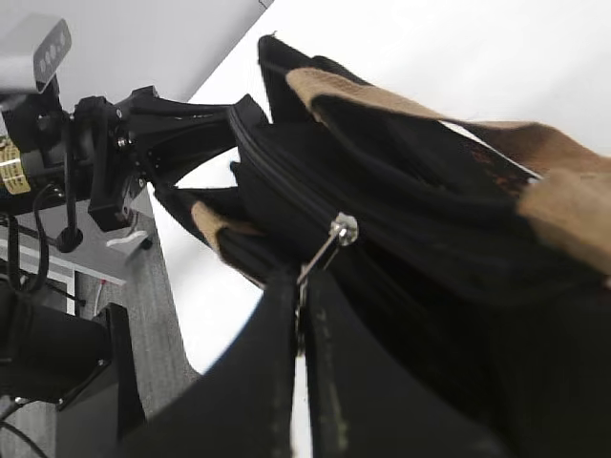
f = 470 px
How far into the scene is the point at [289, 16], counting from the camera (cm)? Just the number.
61.5

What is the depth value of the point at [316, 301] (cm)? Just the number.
9.9

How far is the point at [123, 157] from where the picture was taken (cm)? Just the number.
33.0

